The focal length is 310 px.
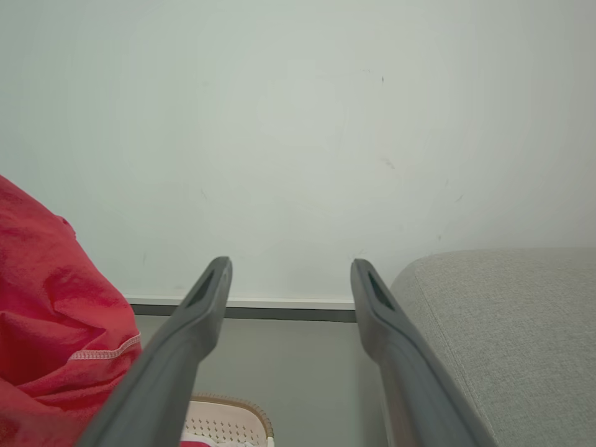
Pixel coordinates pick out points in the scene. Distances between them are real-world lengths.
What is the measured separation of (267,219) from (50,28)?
614 mm

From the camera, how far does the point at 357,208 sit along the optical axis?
70.7cm

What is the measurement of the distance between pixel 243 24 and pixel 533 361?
0.69 meters

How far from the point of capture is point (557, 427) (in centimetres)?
20.4

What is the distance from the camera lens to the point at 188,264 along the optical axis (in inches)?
32.02

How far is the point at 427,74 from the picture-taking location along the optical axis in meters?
0.59

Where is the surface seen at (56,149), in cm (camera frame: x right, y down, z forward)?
(-59.2, -18.2, 73.3)

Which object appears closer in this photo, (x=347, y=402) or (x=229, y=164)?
(x=347, y=402)

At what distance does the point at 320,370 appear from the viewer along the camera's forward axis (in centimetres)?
67.8

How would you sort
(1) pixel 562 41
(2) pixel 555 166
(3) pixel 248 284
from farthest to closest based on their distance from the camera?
(3) pixel 248 284 > (2) pixel 555 166 > (1) pixel 562 41

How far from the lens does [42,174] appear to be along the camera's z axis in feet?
2.50

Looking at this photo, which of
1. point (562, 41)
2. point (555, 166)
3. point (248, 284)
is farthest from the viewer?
point (248, 284)

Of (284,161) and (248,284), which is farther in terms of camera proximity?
(248,284)

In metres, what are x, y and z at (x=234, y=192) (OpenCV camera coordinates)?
(-0.152, -0.075, 0.725)

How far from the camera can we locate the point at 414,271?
46.0 centimetres

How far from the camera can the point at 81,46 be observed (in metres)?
0.64

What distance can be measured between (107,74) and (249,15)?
334mm

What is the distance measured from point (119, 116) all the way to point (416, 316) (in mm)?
730

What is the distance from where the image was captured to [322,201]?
71.1 centimetres

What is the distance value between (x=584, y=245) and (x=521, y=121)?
0.34m

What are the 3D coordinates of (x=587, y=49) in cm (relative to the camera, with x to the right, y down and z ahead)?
(53.2, -32.0, 54.6)

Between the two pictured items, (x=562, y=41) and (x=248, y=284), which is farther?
(x=248, y=284)

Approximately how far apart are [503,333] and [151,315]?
35.17 inches
